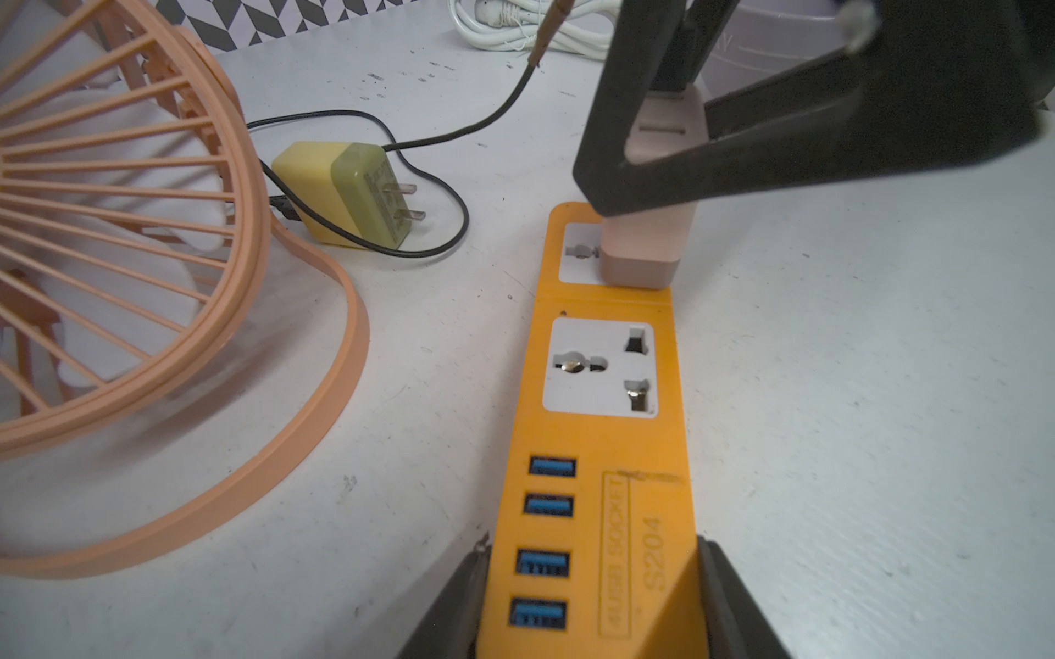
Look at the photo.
Prompt: In the camera image, which one lacks the other on its right side: the power strip or the yellow plug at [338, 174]?
[A] the yellow plug
[B] the power strip
Response: [B]

Prompt: To put the yellow plug at the image centre by turning the camera, should the camera turn left or right?
[A] right
[B] left
Response: [B]

Prompt: Using the usual image convention with the origin at the top-left corner, which has a smaller row index: the power strip or the yellow plug?
[A] the yellow plug
[B] the power strip
Response: [A]

